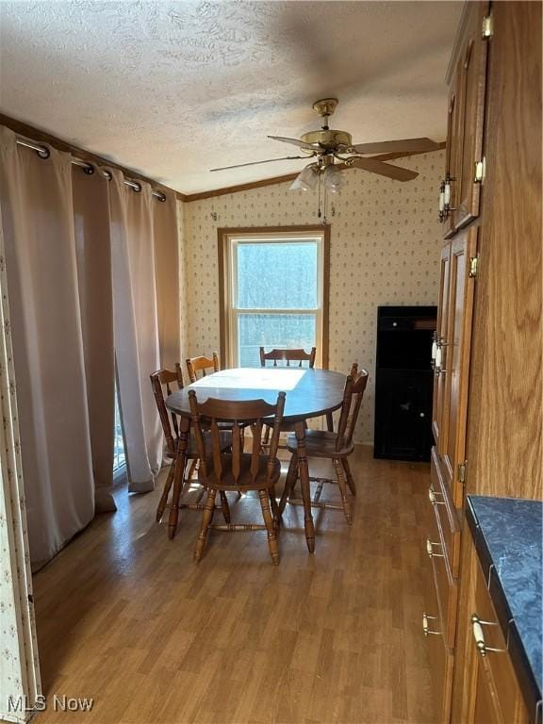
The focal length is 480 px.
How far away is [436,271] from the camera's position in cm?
407

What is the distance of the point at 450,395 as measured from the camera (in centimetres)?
145

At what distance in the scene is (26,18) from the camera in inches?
59.8

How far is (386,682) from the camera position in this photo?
175 centimetres

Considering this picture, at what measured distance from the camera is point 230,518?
9.80 ft

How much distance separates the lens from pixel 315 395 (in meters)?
2.88

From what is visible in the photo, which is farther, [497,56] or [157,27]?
[157,27]

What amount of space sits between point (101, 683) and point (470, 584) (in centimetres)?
141

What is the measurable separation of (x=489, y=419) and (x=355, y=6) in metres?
1.49

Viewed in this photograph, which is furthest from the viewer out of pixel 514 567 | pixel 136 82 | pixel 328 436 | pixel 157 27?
pixel 328 436

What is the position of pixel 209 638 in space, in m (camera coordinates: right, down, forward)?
(-0.25, 1.14, 1.97)

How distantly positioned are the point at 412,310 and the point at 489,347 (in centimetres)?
293

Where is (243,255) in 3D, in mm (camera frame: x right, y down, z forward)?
(-261, -1004, 4488)

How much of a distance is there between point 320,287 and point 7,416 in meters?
3.24

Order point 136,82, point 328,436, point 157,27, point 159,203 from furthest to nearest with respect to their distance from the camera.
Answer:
point 159,203 > point 328,436 > point 136,82 > point 157,27

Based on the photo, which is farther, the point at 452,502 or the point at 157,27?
the point at 157,27

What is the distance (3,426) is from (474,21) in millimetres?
1674

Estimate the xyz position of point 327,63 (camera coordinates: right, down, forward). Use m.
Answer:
(0.25, -1.31, 2.10)

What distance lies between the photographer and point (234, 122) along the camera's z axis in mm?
2691

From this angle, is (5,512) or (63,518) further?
(63,518)

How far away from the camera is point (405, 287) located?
4.14 metres

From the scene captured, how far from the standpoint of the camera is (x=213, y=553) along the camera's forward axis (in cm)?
259

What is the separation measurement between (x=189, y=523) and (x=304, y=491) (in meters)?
0.79
